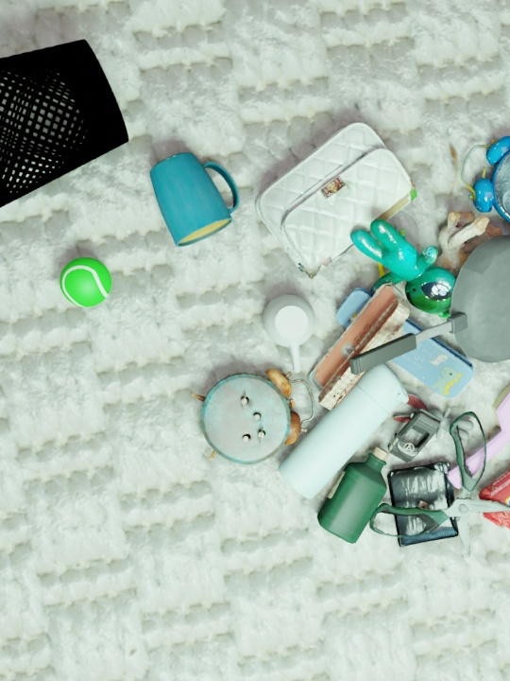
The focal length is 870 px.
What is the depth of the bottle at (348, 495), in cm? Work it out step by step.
Edge pixels: (383, 450), (332, 534)
Physical size ≈ 13.5 cm
Size in the image = √((383 - 332)² + (534 - 450)²) = 98 px
Depth = focal length × physical size / size in the image = 870 × 13.5 / 98 = 119.8 cm
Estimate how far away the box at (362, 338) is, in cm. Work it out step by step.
Edge pixels: (405, 299), (319, 402)
Physical size ≈ 18.0 cm
Size in the image = √((405 - 319)² + (402 - 299)²) = 134 px
Depth = focal length × physical size / size in the image = 870 × 18.0 / 134 = 116.9 cm
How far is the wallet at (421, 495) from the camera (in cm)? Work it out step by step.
Edge pixels: (417, 465), (430, 541)
Physical size ≈ 10.9 cm
Size in the image = √((430 - 417)² + (541 - 465)²) = 77 px
Depth = focal length × physical size / size in the image = 870 × 10.9 / 77 = 123.2 cm
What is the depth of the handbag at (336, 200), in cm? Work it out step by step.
Edge pixels: (279, 241), (394, 153)
Physical size ≈ 19.5 cm
Size in the image = √((394 - 279)² + (241 - 153)²) = 145 px
Depth = focal length × physical size / size in the image = 870 × 19.5 / 145 = 117.0 cm
